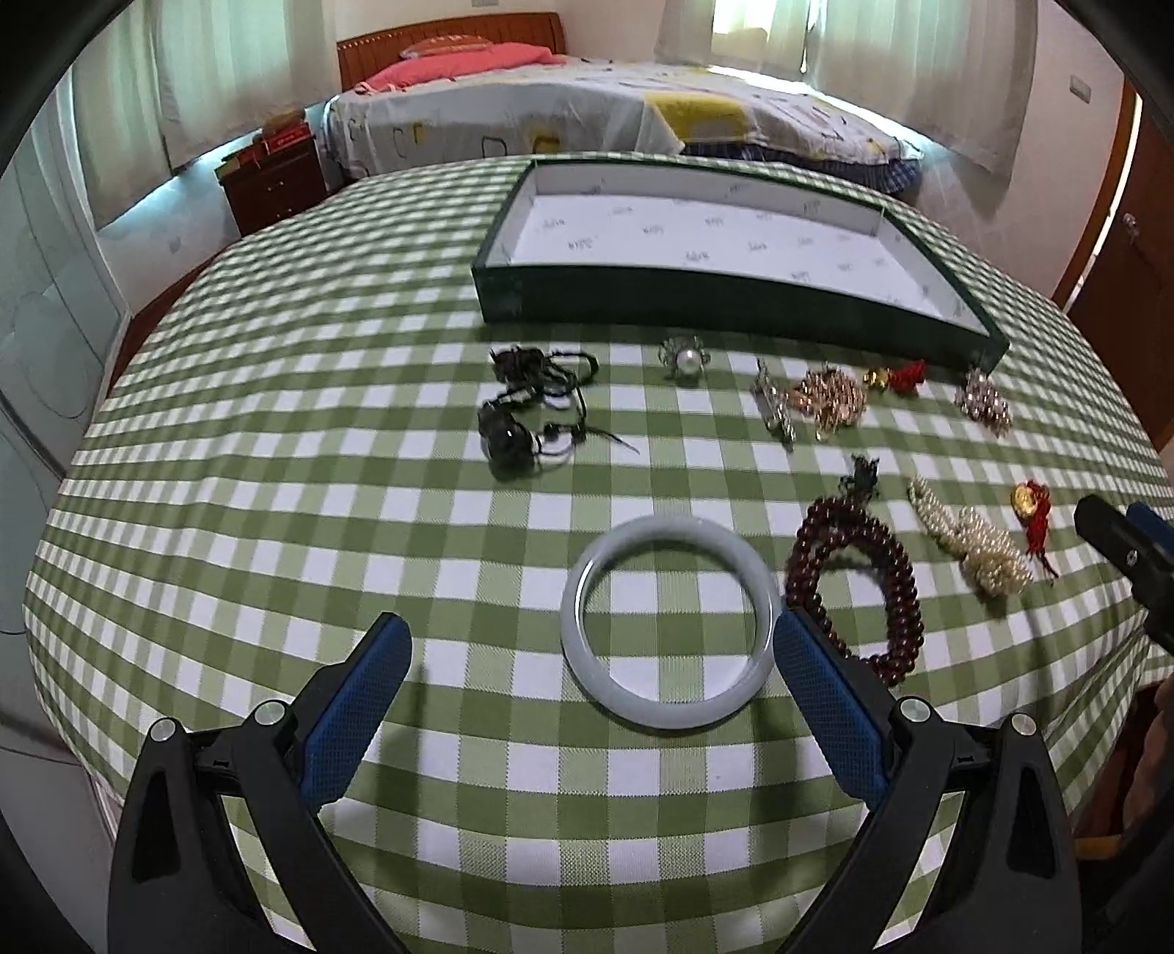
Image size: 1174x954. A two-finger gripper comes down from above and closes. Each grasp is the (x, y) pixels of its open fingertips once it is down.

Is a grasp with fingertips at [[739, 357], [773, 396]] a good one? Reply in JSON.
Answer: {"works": false, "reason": "finger_hits_object"}

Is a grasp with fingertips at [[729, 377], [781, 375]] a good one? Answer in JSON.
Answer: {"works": true}

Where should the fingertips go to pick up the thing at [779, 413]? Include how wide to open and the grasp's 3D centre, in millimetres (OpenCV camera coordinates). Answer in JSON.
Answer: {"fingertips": [[738, 382], [775, 376]], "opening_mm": 21, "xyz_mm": [76, -51, 194]}

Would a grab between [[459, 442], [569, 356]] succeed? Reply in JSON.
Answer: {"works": false, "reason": "blocked"}

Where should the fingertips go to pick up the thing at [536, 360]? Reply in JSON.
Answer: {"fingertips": [[503, 489], [515, 342]]}

